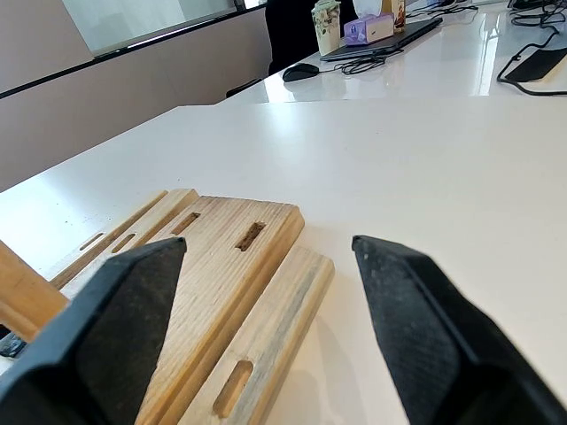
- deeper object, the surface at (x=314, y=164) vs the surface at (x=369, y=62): The surface at (x=369, y=62).
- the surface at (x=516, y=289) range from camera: 16.5 cm.
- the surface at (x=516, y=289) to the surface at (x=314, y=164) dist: 24.6 cm.
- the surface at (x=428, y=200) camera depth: 24.6 cm.
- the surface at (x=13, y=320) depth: 16.5 cm.
